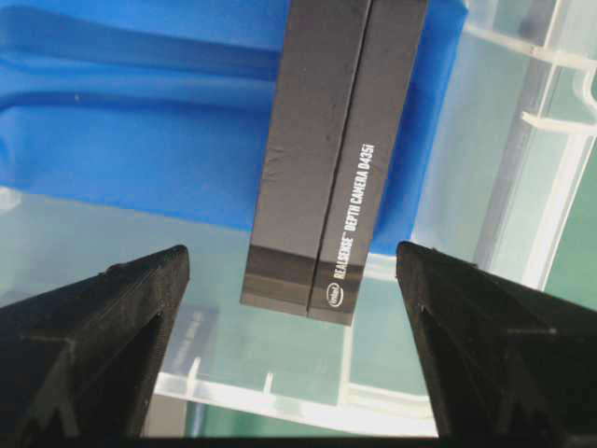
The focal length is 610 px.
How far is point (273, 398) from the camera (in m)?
0.243
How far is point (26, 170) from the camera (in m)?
0.360
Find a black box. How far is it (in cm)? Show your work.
Location: (395, 27)
Edge pixels: (341, 153), (389, 163)
Size in pixels = √((389 - 341)² + (163 - 153)²) = 49 px
Actual size ≈ 2.0 cm
Distance from the camera = focal length · actual size / size in pixels = 610 · 2.0 / 49 = 24.9 cm
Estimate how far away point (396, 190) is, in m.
0.346
